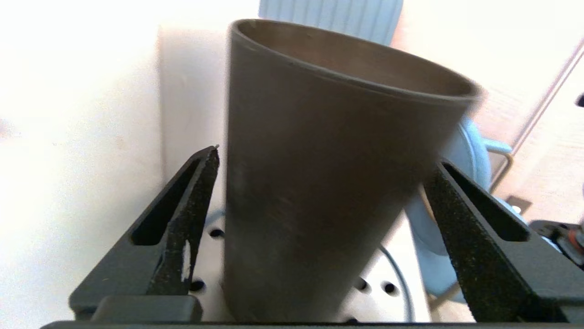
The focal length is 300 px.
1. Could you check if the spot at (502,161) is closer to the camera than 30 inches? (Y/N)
N
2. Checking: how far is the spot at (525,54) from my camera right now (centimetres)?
around 101.5 centimetres
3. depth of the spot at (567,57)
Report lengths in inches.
around 39.7 inches
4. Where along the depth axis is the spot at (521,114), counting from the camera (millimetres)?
around 1118 millimetres
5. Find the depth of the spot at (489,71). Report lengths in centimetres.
around 105.4 centimetres
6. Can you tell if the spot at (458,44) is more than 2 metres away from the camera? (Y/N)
N
